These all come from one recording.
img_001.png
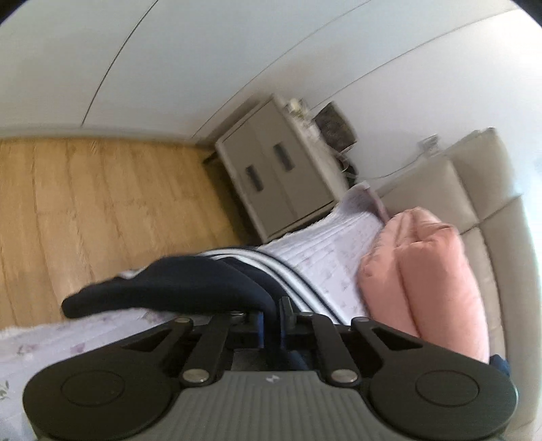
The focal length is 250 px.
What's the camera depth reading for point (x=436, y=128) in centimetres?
90.5 cm
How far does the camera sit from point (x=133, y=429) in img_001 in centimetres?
3.7 cm
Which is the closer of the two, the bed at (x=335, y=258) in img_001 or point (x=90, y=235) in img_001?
The bed at (x=335, y=258) in img_001
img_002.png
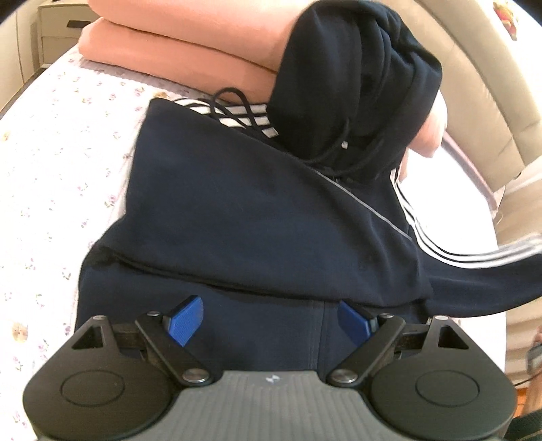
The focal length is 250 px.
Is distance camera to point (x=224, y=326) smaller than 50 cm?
Yes
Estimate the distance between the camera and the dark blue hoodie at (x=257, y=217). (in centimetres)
26.3 cm
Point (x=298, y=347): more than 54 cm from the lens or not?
No
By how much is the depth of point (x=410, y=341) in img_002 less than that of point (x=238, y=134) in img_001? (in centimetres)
92.7 cm
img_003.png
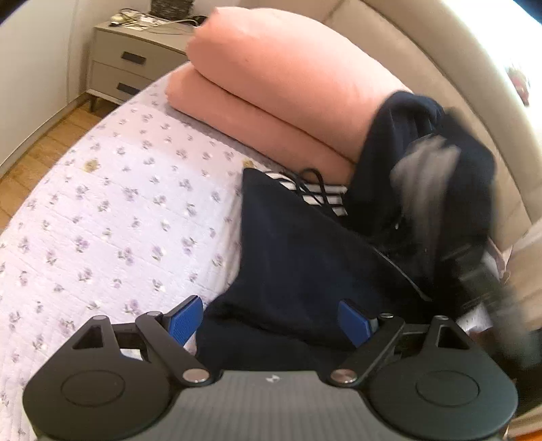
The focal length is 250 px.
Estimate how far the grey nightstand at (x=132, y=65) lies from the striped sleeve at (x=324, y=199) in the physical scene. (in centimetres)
91.2 cm
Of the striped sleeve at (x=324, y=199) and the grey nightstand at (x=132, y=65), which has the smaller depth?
The striped sleeve
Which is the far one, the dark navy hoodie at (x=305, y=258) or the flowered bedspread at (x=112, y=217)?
The dark navy hoodie
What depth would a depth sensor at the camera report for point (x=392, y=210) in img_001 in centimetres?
83.5 cm
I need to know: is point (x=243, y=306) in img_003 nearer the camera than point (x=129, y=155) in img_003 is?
Yes
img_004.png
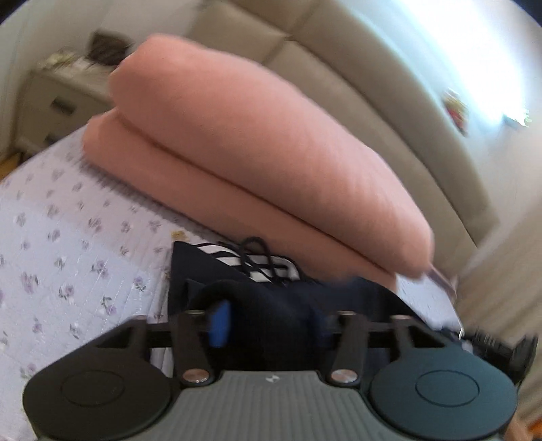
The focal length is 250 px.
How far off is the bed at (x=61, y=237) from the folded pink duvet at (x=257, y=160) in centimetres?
21.2 cm
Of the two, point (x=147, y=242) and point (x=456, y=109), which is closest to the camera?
Point (x=147, y=242)
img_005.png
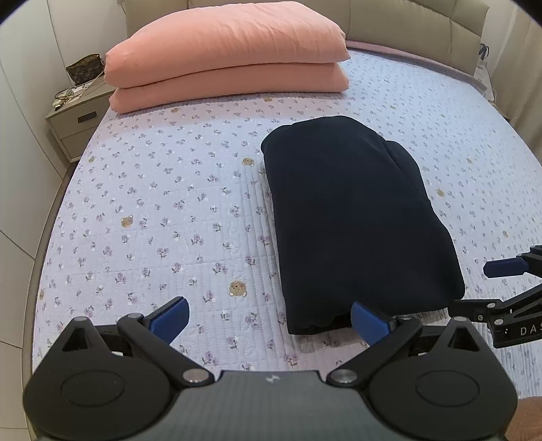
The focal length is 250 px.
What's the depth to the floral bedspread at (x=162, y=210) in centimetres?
35.1 cm
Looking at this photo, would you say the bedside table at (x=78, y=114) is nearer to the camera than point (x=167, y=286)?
No
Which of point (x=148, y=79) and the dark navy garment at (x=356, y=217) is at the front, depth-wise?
The dark navy garment at (x=356, y=217)
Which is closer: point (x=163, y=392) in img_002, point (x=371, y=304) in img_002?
Point (x=163, y=392) in img_002
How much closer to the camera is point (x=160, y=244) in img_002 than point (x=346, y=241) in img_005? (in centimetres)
4.4 cm
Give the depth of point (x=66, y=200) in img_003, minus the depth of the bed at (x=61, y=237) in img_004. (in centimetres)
4.2 cm
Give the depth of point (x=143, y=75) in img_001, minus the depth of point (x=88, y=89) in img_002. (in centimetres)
34.9 cm
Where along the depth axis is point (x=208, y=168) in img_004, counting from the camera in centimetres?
26.5 cm
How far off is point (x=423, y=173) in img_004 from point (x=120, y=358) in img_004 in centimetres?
127.1 cm
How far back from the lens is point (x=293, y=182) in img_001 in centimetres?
91.0 cm
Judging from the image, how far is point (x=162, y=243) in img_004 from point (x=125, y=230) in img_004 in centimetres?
4.3 cm
